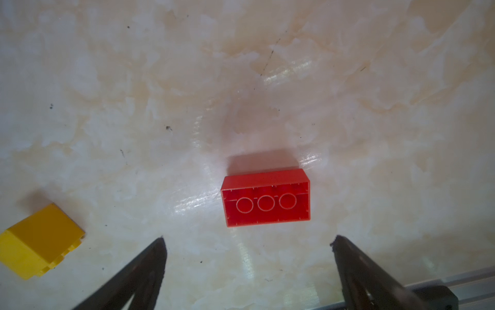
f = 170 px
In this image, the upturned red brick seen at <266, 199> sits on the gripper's right.
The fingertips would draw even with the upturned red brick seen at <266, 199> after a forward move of 0.040 m.
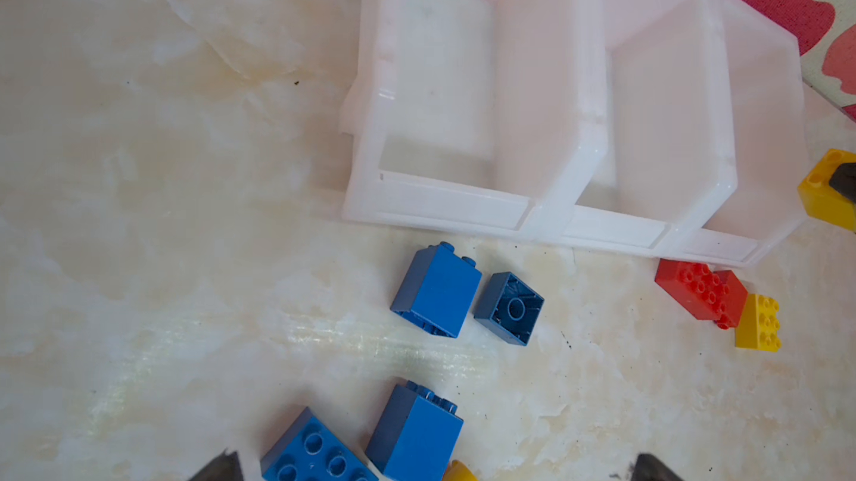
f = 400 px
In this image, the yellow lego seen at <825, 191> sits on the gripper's right.
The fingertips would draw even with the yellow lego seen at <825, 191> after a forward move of 0.145 m.
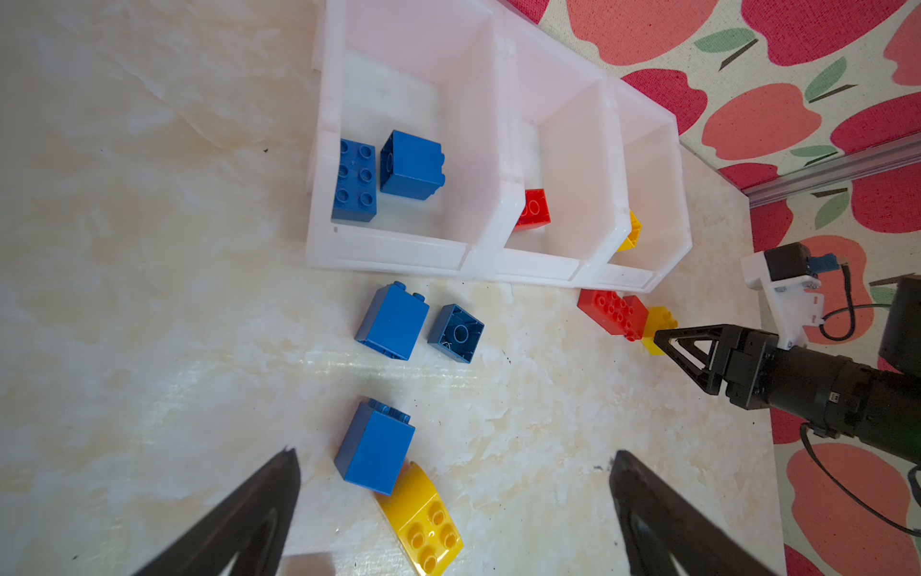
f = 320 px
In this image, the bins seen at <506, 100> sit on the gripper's right.
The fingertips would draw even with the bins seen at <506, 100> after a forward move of 0.189 m.
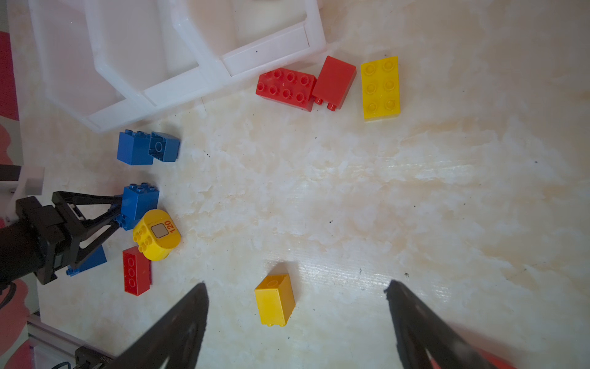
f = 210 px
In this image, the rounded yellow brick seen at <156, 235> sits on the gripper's left.
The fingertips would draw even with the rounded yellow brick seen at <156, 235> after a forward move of 0.161 m.
